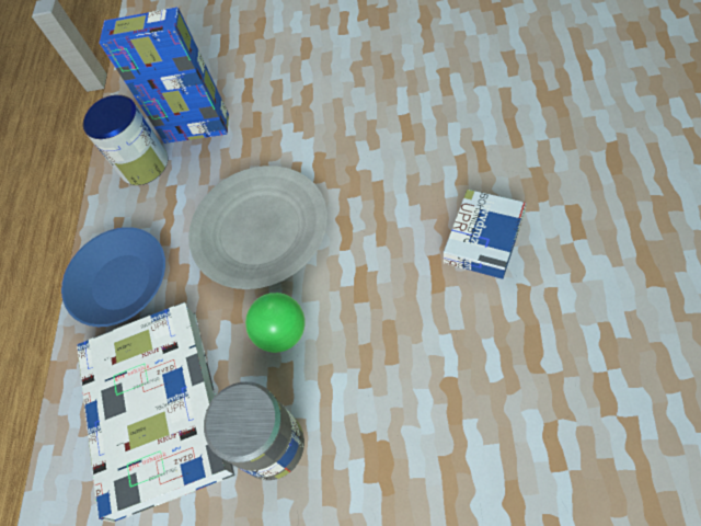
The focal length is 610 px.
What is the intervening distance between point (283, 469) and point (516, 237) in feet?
1.197

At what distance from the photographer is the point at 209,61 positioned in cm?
94.4

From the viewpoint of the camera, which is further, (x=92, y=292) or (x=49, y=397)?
(x=92, y=292)

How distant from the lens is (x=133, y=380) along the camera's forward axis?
670mm

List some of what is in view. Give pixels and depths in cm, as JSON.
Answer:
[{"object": "plate", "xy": [257, 227], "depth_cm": 77.7}, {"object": "box", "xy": [484, 233], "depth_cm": 69.7}, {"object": "can", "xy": [125, 139], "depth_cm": 76.6}]

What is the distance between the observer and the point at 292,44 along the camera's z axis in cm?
93.3

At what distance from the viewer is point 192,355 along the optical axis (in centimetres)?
67.4

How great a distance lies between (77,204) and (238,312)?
1237 mm

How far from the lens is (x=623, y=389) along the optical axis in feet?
2.047

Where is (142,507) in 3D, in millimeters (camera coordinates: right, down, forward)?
(-220, 259, 631)

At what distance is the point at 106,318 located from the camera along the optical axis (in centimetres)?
73.5

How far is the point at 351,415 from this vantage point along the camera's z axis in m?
0.650

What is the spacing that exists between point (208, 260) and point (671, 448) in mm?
537

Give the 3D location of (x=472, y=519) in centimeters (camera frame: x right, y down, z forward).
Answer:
(11.5, 24.4, 58.7)

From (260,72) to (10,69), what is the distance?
1.635 meters

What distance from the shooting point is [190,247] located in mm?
764
